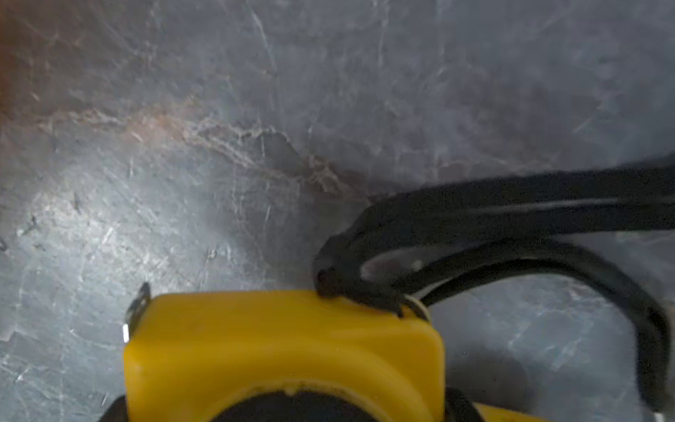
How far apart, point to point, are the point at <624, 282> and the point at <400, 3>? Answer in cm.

9.6 centimetres

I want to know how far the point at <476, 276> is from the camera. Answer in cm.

13.9 centimetres

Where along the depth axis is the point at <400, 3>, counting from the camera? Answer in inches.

4.4 inches

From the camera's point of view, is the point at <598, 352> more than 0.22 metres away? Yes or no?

No

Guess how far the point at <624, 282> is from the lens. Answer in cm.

14.5 centimetres

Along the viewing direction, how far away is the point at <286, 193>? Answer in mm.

127 millimetres

